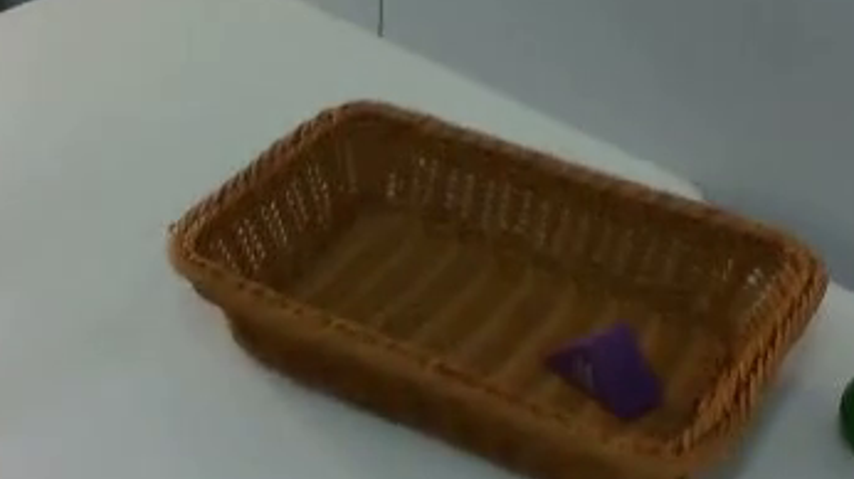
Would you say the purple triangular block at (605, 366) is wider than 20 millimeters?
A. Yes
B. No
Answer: A
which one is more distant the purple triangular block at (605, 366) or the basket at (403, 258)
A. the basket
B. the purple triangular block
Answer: A
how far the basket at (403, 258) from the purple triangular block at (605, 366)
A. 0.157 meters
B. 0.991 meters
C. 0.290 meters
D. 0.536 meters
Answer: A
